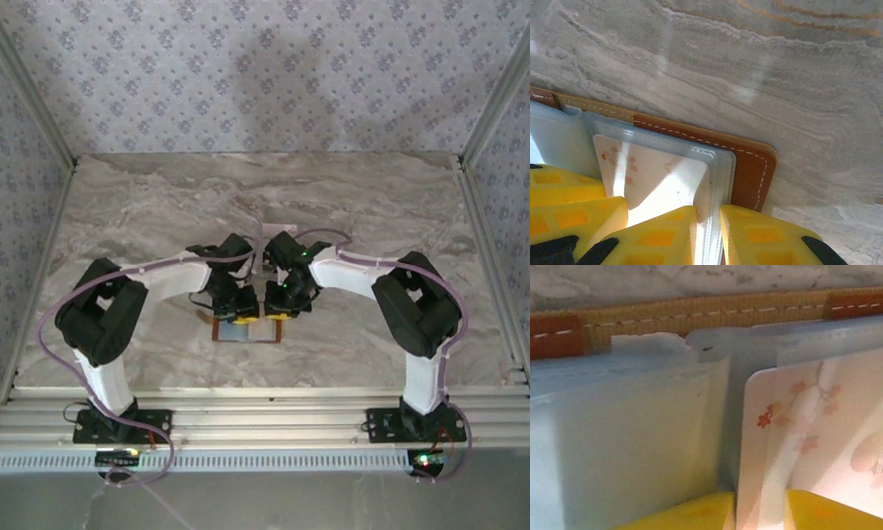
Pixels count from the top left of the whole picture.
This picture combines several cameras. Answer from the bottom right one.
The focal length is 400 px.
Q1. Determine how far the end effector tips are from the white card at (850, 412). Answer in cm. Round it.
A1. Distance from the claw tips to the white card at (850, 412) is estimated at 3 centimetres.

